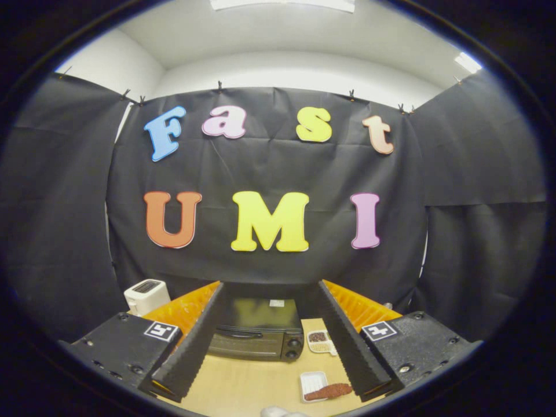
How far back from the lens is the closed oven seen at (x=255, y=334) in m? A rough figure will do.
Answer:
The closed oven seen at (x=255, y=334) lies at roughly 0.36 metres from the camera.
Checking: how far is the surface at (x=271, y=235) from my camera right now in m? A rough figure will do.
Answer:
Looking through the camera, the surface at (x=271, y=235) is about 0.80 metres away.
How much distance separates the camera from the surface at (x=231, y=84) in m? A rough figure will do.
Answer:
The camera is separated from the surface at (x=231, y=84) by 0.88 metres.
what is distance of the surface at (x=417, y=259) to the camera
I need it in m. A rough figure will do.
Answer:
The camera depth at the surface at (x=417, y=259) is 0.77 metres.
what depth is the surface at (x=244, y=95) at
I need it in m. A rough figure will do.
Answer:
Measured from the camera, the surface at (x=244, y=95) is 0.86 metres away.
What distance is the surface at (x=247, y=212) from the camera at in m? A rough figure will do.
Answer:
In this image, the depth of the surface at (x=247, y=212) is roughly 0.81 metres.
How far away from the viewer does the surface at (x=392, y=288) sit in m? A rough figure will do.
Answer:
Along the camera's viewing axis, the surface at (x=392, y=288) is 0.76 metres out.
